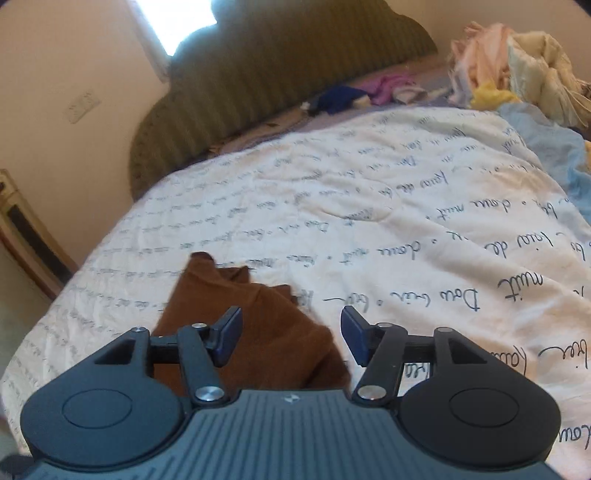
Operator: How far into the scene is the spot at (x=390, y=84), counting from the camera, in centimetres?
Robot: Somewhere near 81.2cm.
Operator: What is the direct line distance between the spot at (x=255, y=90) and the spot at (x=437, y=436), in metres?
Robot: approx 1.331m
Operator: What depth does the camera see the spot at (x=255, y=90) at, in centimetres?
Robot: The camera is 111.6cm from the spot at (x=255, y=90).
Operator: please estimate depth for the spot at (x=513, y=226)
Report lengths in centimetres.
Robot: Close to 21.0cm.
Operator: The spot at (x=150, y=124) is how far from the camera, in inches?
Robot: Roughly 38.9in.
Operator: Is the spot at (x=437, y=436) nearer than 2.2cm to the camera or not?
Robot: No.
